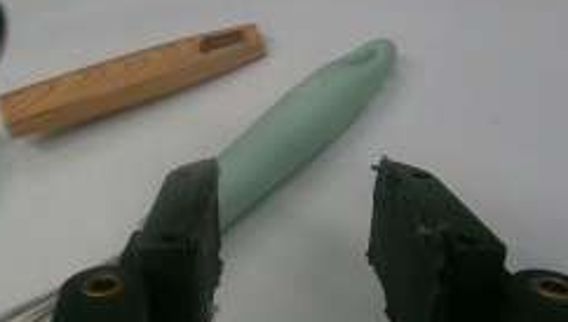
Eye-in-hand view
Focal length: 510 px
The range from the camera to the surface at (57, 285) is 19.1 cm.
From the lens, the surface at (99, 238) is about 20.0 cm away.
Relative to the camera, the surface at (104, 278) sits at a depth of 7.0 cm.
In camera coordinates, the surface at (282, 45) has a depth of 24.3 cm.
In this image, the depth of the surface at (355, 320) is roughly 17.0 cm.
